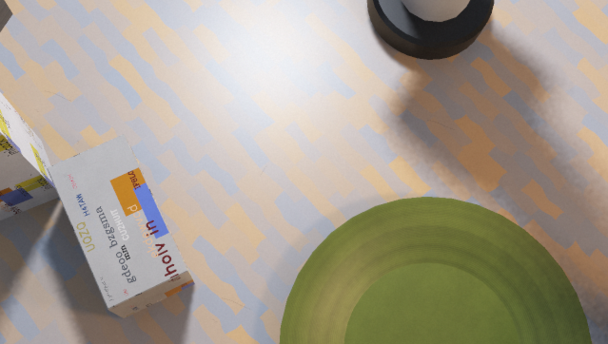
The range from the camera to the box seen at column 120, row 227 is 603 mm.
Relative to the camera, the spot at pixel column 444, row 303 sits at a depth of 679 mm.
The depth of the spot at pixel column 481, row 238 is 687 mm.
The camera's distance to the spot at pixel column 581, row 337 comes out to 662 mm.
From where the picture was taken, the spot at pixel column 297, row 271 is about 682 mm away.
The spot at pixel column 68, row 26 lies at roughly 732 mm from the camera.
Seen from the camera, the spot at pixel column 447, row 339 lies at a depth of 671 mm.
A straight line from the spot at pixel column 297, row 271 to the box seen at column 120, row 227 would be 166 mm long.
